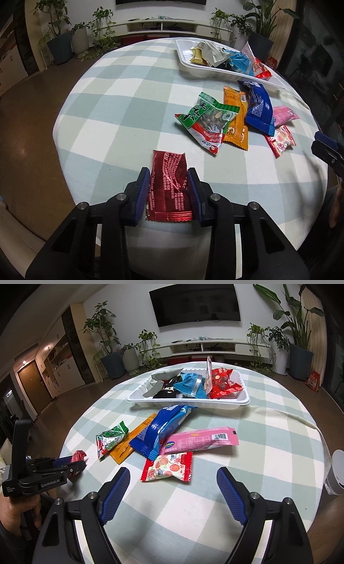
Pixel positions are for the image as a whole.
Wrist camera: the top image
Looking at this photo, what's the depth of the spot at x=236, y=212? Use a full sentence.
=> The depth of the spot at x=236, y=212 is 2.4 inches.
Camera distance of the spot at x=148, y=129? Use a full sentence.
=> The spot at x=148, y=129 appears at a camera distance of 6.1 inches.
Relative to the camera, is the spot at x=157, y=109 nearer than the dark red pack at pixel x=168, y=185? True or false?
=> false
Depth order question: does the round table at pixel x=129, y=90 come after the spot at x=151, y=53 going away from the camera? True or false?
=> false
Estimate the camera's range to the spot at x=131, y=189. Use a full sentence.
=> The camera's distance to the spot at x=131, y=189 comes out to 3.2 inches.
